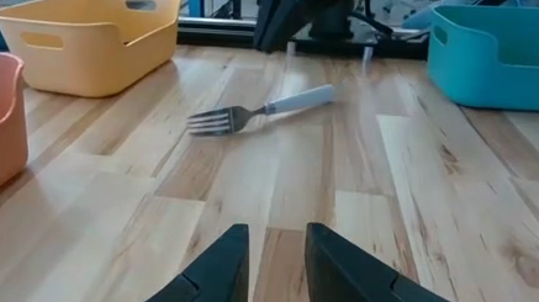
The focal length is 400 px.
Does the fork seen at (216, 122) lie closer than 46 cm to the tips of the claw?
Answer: yep
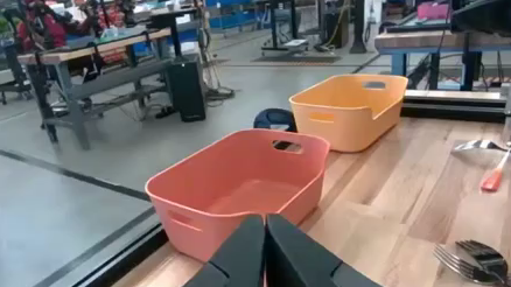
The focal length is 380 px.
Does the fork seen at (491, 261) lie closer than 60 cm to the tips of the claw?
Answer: yep
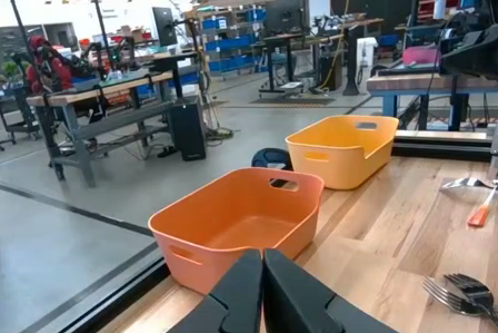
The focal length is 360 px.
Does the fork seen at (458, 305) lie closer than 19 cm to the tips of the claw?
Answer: nope
